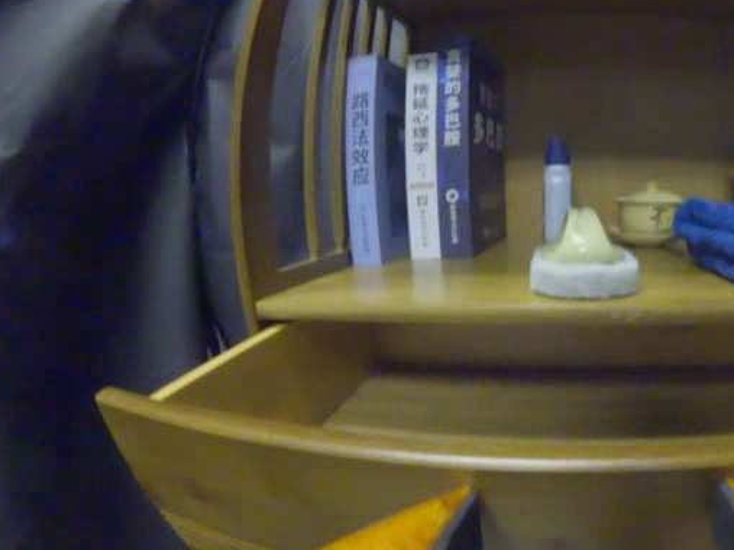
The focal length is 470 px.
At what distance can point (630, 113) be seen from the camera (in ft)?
1.676

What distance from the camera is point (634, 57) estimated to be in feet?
1.616

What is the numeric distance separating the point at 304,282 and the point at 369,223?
0.352ft

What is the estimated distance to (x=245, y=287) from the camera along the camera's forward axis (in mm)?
358

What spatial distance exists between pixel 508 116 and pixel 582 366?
38.2 cm

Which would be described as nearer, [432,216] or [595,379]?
[595,379]

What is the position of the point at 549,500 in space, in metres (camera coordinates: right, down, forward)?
(0.049, 0.079, 0.122)

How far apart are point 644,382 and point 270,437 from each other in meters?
0.342

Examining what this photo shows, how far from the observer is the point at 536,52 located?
54.6cm

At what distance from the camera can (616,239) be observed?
1.538 ft

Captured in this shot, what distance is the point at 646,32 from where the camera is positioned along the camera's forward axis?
477 millimetres

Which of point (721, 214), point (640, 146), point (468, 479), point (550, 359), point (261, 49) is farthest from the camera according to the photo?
point (640, 146)

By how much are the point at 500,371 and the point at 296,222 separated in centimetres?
40.3

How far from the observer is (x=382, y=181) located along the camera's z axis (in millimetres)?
484

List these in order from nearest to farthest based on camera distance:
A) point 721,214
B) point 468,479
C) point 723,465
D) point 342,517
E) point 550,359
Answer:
point 723,465 < point 468,479 < point 342,517 < point 721,214 < point 550,359

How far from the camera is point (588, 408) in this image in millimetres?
338

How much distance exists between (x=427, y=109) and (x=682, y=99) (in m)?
0.338

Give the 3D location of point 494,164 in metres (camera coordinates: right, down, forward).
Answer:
(0.141, -0.151, 0.535)

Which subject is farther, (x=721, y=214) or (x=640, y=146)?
(x=640, y=146)

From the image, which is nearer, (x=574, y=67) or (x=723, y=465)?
(x=723, y=465)

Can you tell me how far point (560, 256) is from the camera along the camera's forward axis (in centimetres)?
28.8

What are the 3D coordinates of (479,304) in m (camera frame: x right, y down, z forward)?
(0.071, 0.021, 0.293)

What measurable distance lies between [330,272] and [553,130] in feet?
1.150
